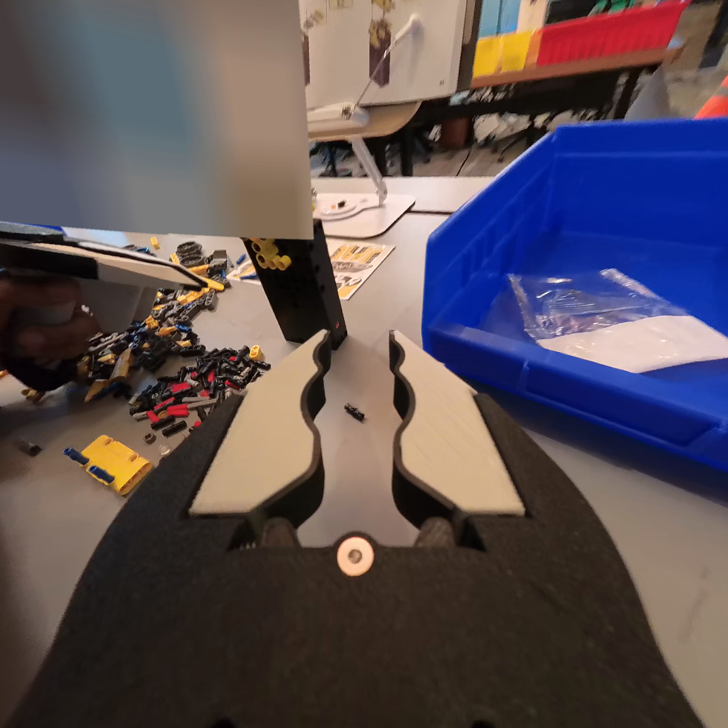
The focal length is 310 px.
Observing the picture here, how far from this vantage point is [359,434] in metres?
0.205

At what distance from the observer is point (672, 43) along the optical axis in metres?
1.015

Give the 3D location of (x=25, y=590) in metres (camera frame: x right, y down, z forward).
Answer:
(-0.183, 0.123, 0.165)

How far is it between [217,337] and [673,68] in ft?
18.906

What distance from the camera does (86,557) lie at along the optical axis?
17.3 cm

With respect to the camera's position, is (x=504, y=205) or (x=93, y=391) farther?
(x=93, y=391)

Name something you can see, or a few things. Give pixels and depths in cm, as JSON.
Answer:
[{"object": "blue bin", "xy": [492, 354], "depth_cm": 17.4}, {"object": "plastic bag", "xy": [590, 311], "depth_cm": 24.1}, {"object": "single loose black pin", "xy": [353, 411], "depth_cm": 21.3}]

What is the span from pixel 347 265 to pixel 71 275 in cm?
25.3

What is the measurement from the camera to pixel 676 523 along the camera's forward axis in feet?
0.476

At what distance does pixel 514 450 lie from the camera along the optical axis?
0.077 metres

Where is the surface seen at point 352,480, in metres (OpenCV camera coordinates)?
(-0.007, 0.070, 0.183)

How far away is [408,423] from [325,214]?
18.89 inches

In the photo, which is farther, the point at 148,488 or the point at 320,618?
the point at 148,488

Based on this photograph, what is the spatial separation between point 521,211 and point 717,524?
25.6 centimetres

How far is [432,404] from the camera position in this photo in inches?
3.59

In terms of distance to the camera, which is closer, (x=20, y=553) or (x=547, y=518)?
(x=547, y=518)

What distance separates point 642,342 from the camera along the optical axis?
0.702ft

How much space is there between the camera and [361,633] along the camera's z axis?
4.4 cm
